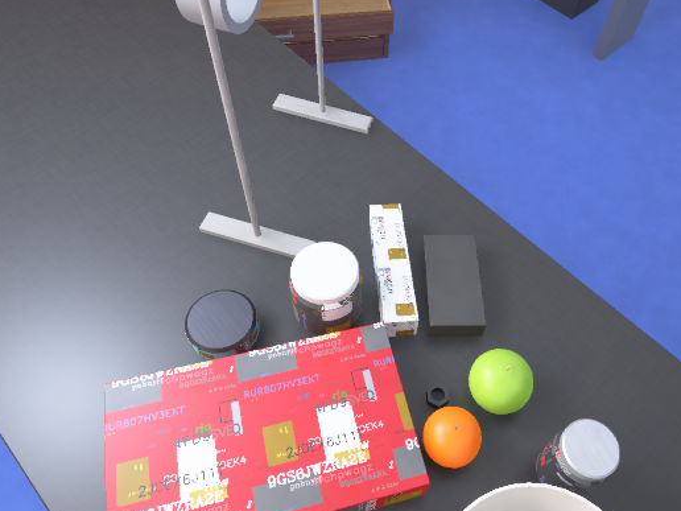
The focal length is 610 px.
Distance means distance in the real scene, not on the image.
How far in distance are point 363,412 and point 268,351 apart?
130 mm

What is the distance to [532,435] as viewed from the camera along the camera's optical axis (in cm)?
70.2

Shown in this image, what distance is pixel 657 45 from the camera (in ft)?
7.74

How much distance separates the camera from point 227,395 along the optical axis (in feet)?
2.25

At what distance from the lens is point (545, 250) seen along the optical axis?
182.9cm

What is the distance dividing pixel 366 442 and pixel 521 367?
0.639 ft

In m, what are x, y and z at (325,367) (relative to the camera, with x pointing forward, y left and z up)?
(0.699, 0.016, -0.128)

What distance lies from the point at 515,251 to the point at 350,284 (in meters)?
0.27

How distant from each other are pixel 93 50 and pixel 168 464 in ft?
2.44

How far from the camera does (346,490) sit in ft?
2.06

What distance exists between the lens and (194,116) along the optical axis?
0.99 m

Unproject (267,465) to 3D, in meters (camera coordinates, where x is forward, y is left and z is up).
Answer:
(0.644, 0.074, -0.216)

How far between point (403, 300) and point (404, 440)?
0.18 m

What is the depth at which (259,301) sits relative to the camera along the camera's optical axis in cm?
80.8

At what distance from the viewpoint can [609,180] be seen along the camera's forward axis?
197.7cm

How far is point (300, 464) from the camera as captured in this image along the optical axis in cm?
64.3

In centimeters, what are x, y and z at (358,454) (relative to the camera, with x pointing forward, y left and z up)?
(64.6, -2.0, -21.0)
